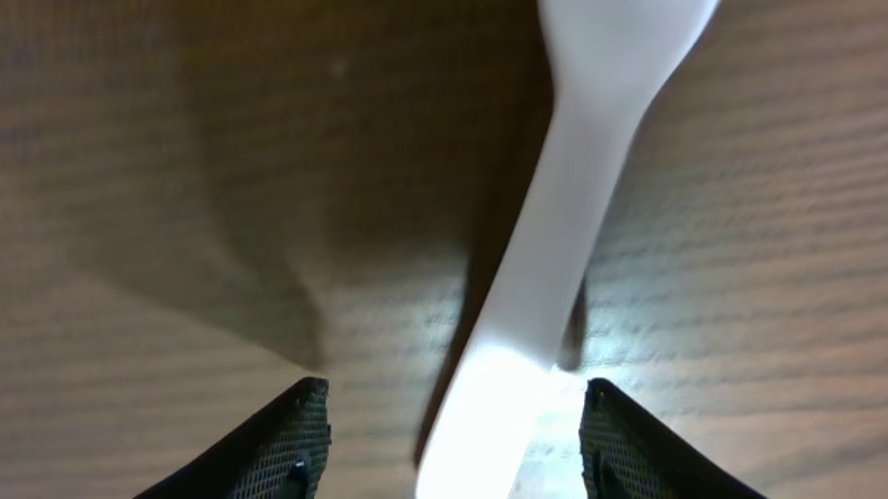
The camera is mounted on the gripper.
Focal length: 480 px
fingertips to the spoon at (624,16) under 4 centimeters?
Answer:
no
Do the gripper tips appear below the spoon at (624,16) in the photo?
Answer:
yes
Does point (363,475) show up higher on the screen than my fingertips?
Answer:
no
